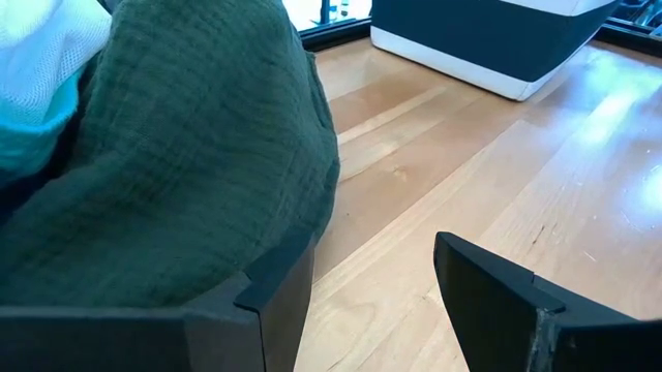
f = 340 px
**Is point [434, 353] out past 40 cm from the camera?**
no

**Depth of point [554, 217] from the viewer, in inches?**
The estimated depth of point [554, 217] from the camera is 9.7 in.

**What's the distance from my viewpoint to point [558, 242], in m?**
Along the camera's viewing axis, point [558, 242] is 0.228 m out.

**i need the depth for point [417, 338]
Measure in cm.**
From where the picture was taken, point [417, 338] is about 17.4 cm away.

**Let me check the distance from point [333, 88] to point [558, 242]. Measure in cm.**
The distance of point [333, 88] from point [558, 242] is about 25.1 cm.

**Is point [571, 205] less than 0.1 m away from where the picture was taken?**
no

